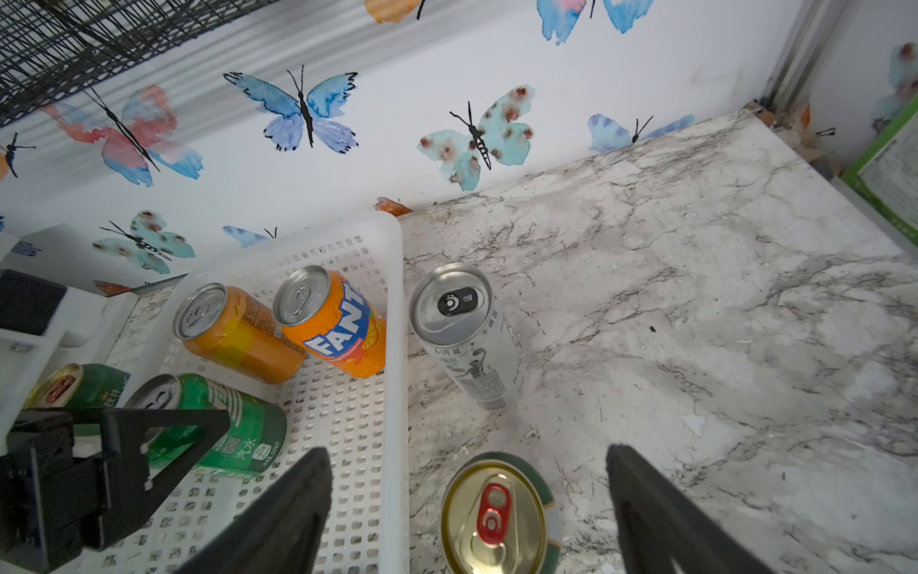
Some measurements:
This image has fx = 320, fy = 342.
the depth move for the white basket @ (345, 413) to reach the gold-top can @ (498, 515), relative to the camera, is closer
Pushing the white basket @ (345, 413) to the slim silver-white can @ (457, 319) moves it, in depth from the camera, closer
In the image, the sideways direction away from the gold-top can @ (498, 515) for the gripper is left.
